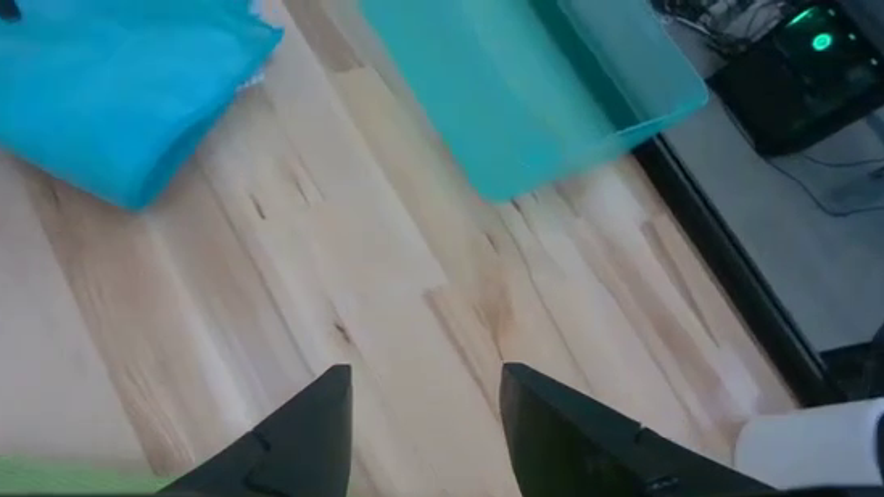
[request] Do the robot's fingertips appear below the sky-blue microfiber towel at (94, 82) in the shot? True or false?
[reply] True.
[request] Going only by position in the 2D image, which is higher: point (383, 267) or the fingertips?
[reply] Point (383, 267).
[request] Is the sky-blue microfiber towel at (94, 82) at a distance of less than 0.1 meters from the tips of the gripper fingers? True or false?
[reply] False.
